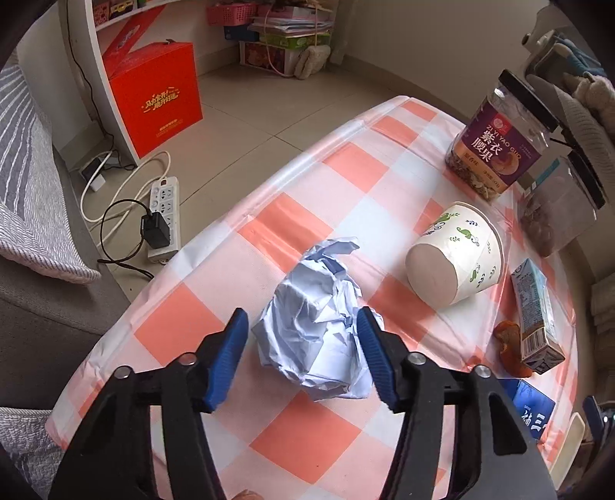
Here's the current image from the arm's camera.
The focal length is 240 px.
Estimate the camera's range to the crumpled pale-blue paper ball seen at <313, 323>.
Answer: approx. 80 mm
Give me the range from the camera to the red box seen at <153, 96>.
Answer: approx. 437 mm
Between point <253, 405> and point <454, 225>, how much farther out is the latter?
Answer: approx. 23 mm
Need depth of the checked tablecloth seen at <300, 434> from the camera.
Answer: approx. 125 mm
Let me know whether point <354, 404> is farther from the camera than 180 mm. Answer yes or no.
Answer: no
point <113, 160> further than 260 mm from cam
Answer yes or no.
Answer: yes
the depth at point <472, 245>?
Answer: approx. 144 mm
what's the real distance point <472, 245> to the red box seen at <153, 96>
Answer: approx. 737 mm
